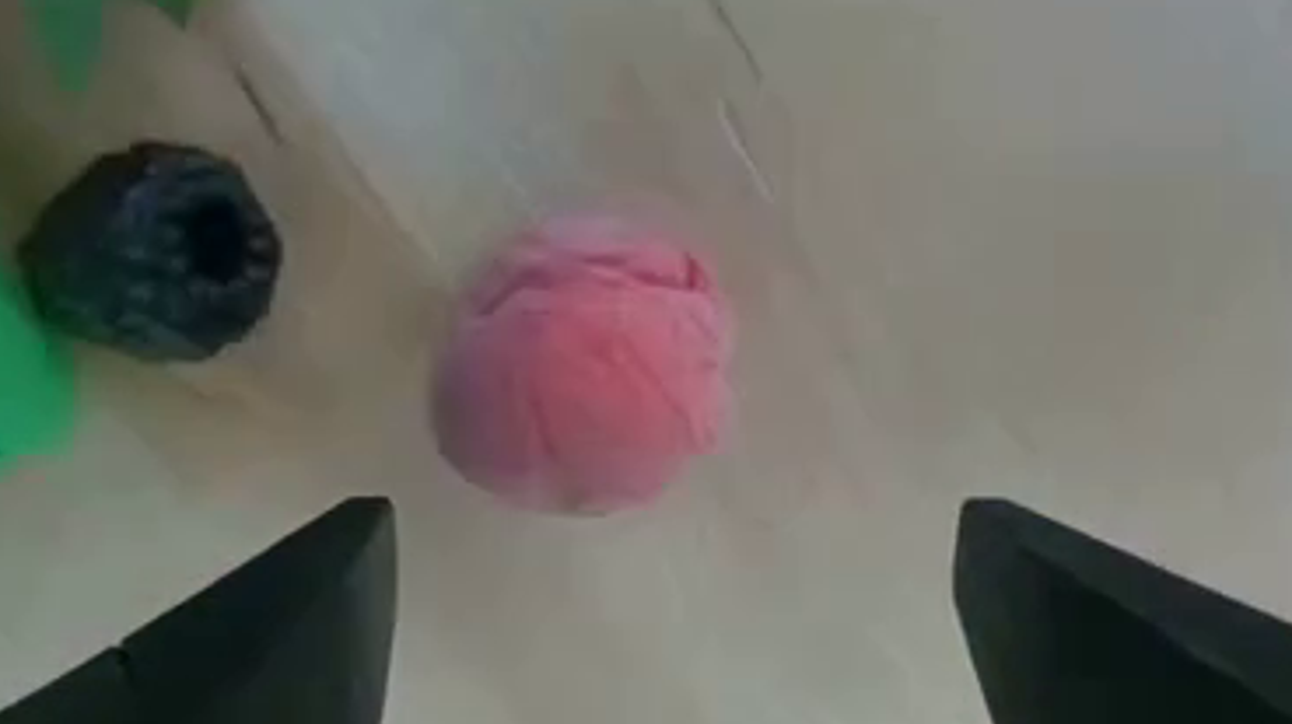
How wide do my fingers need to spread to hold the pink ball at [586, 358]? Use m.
0.028 m.

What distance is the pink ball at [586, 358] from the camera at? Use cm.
10.3 cm.

